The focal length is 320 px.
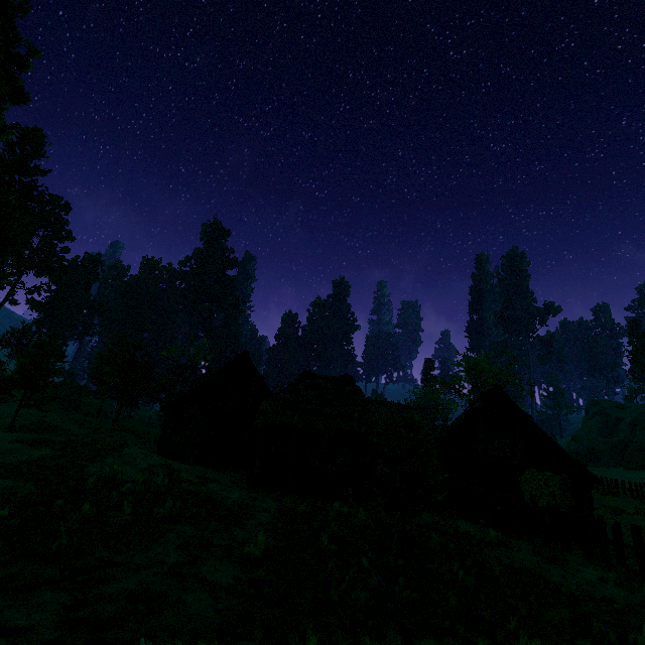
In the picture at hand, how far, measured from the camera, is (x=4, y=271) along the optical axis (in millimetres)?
43344

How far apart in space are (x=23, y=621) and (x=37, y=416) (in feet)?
106

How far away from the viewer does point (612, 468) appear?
47.8 meters

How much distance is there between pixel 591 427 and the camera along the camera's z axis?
60.6m

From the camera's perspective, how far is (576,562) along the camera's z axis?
384 inches

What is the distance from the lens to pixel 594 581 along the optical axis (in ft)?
27.8

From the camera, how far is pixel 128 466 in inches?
535

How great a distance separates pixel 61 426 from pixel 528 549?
3168cm

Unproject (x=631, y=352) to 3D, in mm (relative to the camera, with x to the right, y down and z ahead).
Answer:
(60911, 5863, 63594)

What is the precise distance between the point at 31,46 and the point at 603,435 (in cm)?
9195

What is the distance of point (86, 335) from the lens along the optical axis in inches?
2805

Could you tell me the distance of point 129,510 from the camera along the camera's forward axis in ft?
26.3

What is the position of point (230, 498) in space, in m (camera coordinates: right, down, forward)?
(-3.43, 6.54, 12.00)

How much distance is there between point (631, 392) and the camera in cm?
7075

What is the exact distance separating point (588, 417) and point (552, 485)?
6345 centimetres

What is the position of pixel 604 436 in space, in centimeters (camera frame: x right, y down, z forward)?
(5104, 2073, 5844)
